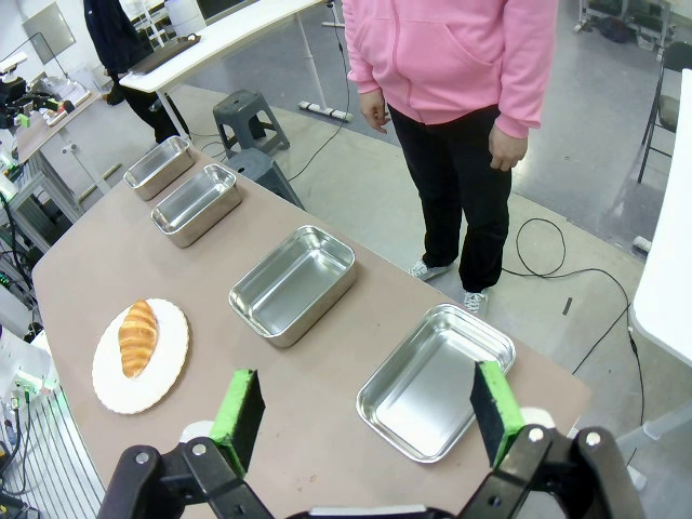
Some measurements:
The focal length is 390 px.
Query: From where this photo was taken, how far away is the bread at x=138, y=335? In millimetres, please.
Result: The distance from the camera to the bread at x=138, y=335 is 588mm.
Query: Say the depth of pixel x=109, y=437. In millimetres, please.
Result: The distance from the camera to pixel x=109, y=437 is 526mm.
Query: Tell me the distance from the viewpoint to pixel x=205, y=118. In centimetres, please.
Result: Along the camera's viewing axis, pixel x=205, y=118 is 311.9cm out.
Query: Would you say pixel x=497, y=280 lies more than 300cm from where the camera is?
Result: no
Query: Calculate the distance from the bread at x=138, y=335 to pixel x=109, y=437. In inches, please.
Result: The bread at x=138, y=335 and pixel x=109, y=437 sit about 7.4in from each other.
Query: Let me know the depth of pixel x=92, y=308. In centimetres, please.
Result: Pixel x=92, y=308 sits 71.2cm from the camera.
